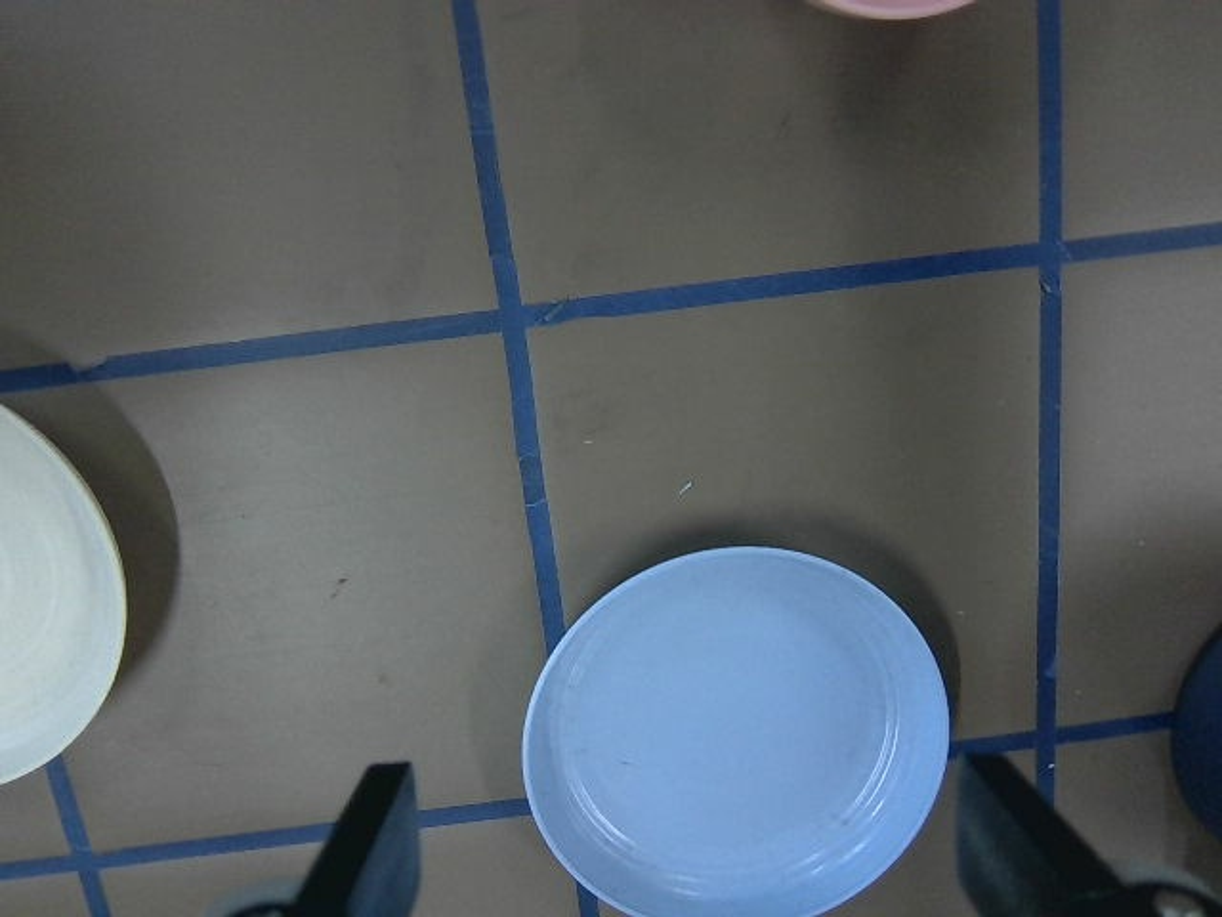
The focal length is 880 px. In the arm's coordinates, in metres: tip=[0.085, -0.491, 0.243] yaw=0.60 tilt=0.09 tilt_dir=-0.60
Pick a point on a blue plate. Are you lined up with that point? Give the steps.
Blue plate: at (737, 725)
Going straight down, the gripper lands at: (624, 487)
Offset right in the image ~ 0.055 m
Offset up in the image ~ -0.122 m
Image right, in the arm's axes = (cos(yaw), sin(yaw)) = (cos(0.60), sin(0.60)) = (0.825, 0.565)
Image up, in the arm's axes = (-sin(yaw), cos(yaw)) = (-0.565, 0.825)
Move = offset right * image right + offset up * image up = 0.055 * (0.825, 0.565) + (-0.122) * (-0.565, 0.825) = (0.114, -0.070) m
New position = tip + move = (0.085, -0.491) + (0.114, -0.070) = (0.199, -0.561) m
Length of the move = sqrt(0.114**2 + (-0.070)**2) = 0.134 m
Lined up (within 0.02 m)? 0.134 >= 0.02, so no
